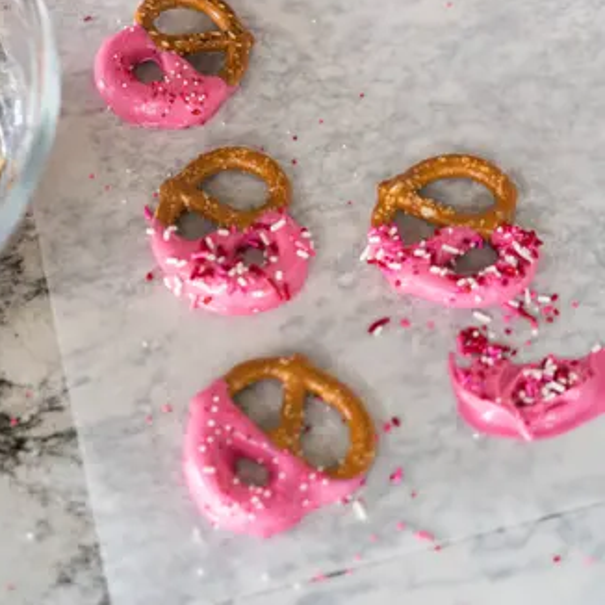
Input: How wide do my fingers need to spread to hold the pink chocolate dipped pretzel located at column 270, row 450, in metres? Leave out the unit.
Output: 0.056
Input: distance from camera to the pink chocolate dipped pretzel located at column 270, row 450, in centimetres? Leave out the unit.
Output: 66.8
